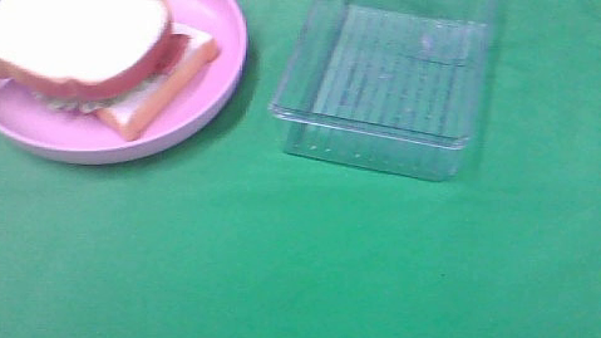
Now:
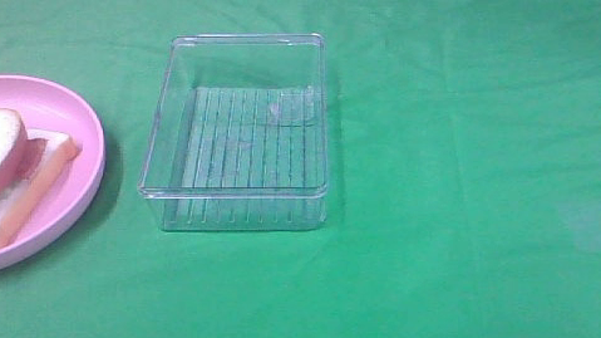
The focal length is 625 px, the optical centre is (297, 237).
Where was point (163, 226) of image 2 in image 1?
[286, 148]
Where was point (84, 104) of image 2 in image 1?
[233, 5]
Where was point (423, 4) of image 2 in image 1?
out of view
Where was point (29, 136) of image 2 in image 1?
[174, 30]
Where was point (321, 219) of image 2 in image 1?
[451, 172]
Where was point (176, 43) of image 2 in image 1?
out of view
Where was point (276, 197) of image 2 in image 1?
[408, 141]
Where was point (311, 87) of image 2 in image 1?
[473, 23]
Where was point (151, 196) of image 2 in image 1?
[279, 116]
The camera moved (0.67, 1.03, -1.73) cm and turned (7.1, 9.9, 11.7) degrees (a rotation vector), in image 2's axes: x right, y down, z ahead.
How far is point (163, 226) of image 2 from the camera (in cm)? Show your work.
Same point in image 1: (286, 148)
Lens distortion: small
Corrected for the turn = (286, 148) rotated by (-7.1, -9.9, -11.7) degrees = (168, 240)
Parallax in y = 240 - 226 = 14 px
Pixels from centre = 240 - 237 = 3 px
Depth = (focal length * move down - pixels from centre * move ahead) / parallax = (625 * 1.03 - 3 * (-1.73)) / 14 = (643.75 - (-5.19)) / 14 = 648.94 / 14 = 46.4 cm
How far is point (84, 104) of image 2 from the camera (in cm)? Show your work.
Same point in image 1: (233, 5)
Lens distortion: small
Corrected for the turn = (233, 5) rotated by (-7.1, -9.9, -11.7) degrees = (87, 111)
Parallax in y = 111 - 104 = 7 px, too small to triangulate
Depth by eye: about 51.3 cm
